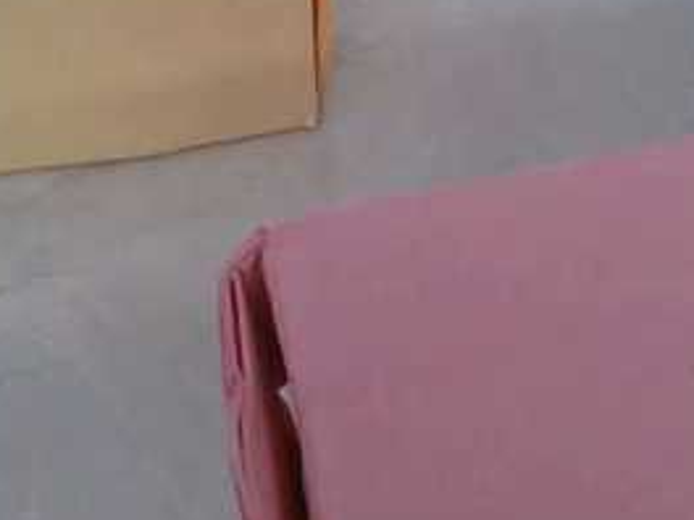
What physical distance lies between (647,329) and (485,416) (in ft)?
0.04

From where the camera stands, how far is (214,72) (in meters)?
0.17

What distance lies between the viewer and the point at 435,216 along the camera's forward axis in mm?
69

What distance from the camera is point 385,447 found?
0.204 ft

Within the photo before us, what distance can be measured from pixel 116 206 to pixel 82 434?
40 mm

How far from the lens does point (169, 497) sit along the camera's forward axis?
15.5cm

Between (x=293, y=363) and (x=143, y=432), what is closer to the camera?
(x=293, y=363)

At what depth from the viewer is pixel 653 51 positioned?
0.19 meters

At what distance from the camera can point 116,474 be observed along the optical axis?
0.16 m

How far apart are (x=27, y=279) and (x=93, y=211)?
1.6 cm

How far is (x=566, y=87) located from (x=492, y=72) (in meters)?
0.01

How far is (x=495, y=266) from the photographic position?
0.222 ft

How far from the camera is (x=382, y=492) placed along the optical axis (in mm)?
61

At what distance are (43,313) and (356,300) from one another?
11.3cm

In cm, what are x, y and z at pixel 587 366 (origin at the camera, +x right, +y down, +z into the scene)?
(1.5, 0.7, 6.4)

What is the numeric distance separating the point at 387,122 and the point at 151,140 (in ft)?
0.13

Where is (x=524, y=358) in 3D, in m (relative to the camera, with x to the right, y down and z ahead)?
(0.011, 0.006, 0.065)

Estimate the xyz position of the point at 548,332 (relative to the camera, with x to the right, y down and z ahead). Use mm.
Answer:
(13, 5, 66)

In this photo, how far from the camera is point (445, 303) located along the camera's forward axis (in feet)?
0.22
